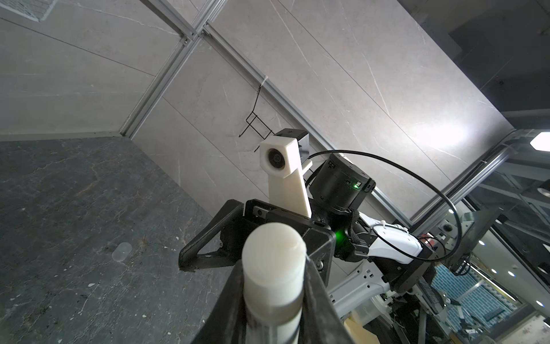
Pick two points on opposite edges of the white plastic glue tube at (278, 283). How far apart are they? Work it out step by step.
Actual size ≈ 1.9 cm
Edges: (244, 283), (303, 283)
Size in the image = 303 - 244 = 59 px
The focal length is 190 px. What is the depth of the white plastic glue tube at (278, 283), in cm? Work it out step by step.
Distance from the camera = focal length × actual size / size in the image = 190 × 1.9 / 59 = 6.1 cm
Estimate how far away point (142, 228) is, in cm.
48.2
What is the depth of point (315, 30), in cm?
65.0
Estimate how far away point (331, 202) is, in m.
0.25
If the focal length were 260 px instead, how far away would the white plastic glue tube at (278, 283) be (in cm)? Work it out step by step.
Distance from the camera = focal length × actual size / size in the image = 260 × 1.9 / 59 = 8.4 cm
